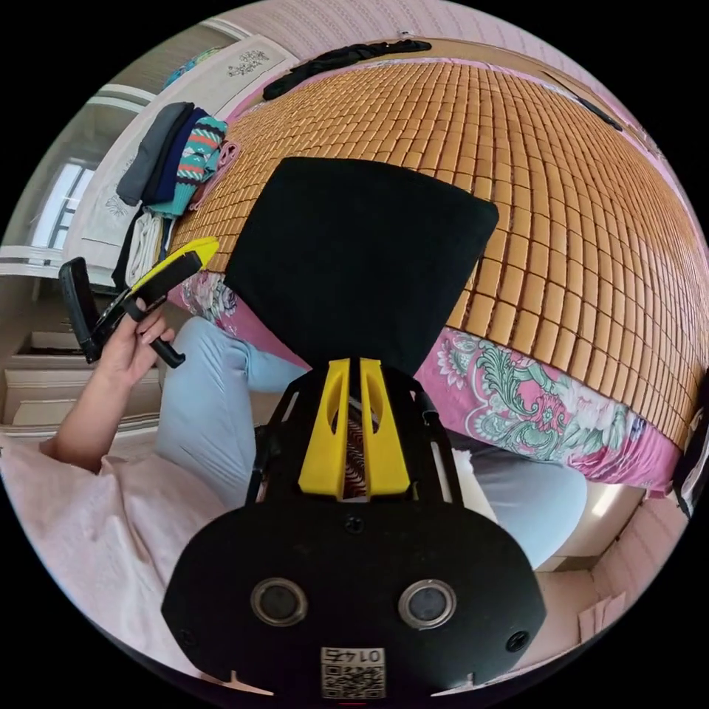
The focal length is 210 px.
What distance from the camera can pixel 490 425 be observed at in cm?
18.2

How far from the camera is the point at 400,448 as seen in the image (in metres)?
0.069

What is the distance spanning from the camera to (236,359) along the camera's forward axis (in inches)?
15.62

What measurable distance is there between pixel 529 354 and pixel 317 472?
0.655ft

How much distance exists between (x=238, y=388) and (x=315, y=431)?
35.4 centimetres

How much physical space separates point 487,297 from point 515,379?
0.082 m

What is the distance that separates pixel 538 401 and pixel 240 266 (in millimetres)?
389

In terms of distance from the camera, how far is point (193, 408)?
0.273 metres

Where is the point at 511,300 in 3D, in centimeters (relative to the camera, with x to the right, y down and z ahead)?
(14.5, -5.8, 15.6)

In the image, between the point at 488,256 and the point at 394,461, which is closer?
the point at 394,461

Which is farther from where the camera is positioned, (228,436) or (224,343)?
(224,343)

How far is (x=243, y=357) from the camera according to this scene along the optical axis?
42.1 centimetres

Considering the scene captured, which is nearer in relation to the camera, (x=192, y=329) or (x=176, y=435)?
(x=176, y=435)

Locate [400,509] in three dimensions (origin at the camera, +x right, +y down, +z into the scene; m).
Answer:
(0.012, 0.039, 0.047)

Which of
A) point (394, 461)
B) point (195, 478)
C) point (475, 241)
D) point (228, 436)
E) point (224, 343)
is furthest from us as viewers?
point (224, 343)

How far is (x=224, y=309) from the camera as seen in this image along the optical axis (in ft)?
1.067

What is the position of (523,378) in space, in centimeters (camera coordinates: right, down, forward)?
(15.7, 1.5, 15.5)

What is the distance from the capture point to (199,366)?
0.321 m

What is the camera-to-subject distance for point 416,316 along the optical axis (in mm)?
169

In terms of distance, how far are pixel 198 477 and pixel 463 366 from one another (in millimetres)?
346

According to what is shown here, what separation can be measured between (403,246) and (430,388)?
13.6cm

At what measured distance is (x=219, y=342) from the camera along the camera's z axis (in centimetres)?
37.0

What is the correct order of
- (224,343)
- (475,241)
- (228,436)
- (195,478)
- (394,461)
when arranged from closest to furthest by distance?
1. (394,461)
2. (475,241)
3. (195,478)
4. (228,436)
5. (224,343)
